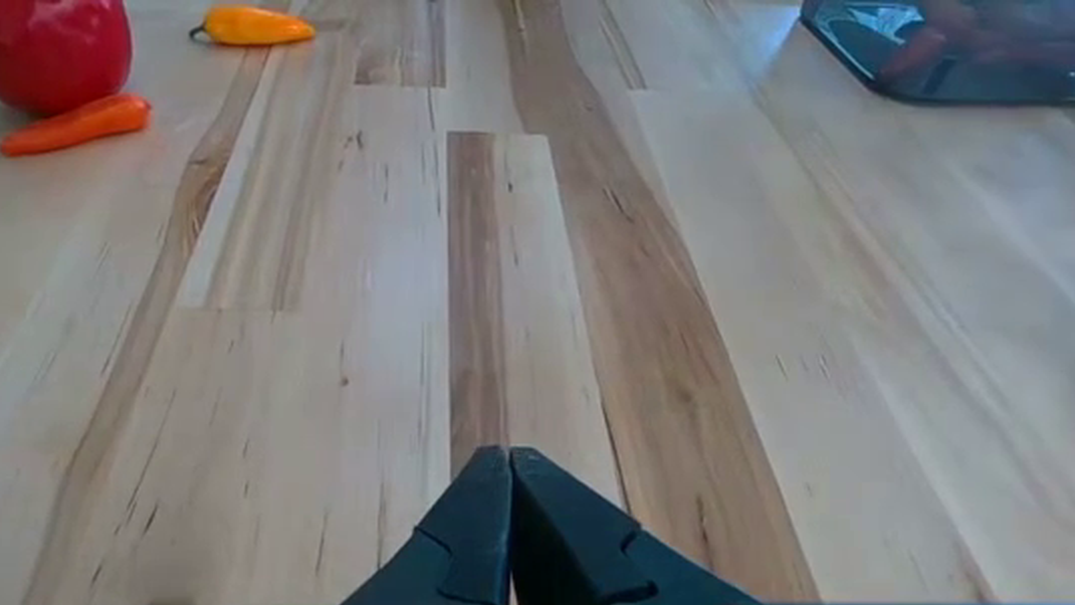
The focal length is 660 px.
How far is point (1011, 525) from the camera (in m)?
0.169
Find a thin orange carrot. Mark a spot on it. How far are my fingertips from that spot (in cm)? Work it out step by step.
Where the fingertips would meet: at (519, 476), depth ~ 10.9 cm
Thin orange carrot: at (111, 117), depth ~ 26.1 cm
Forward = object depth - fingertip depth = 26.1 - 10.9 = 15.2 cm
Right of the fingertips ~ -14.9 cm
Down from the fingertips ~ -11.8 cm
Distance = sqrt(forward**2 + right**2 + down**2) = sqrt(15.2**2 + (-14.9)**2 + (-11.8)**2) = 24.3 cm
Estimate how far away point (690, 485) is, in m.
0.173
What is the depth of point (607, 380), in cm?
19.5
